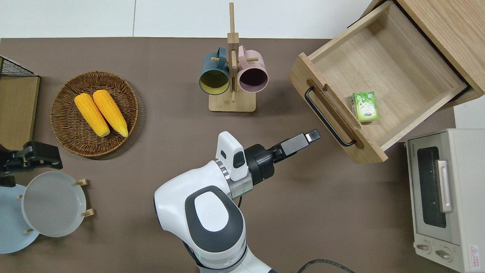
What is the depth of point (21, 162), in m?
0.43
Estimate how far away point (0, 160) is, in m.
0.40
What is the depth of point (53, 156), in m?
0.47
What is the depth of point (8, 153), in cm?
41.5
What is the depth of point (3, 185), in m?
0.48
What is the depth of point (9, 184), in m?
0.50
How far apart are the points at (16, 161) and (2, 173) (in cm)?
4.4
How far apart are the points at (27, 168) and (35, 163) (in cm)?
1.4
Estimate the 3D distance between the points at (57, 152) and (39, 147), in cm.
3.8
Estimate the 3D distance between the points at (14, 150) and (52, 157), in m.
0.05
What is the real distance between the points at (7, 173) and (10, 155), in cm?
3.7
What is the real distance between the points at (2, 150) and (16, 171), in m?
0.05
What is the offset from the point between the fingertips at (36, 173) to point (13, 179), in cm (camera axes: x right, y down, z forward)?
-4.0, 1.3, -0.5
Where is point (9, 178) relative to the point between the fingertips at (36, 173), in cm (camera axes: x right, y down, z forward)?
-4.0, 0.8, -1.4
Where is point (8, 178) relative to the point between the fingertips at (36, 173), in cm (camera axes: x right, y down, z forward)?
-4.0, 0.8, -1.8
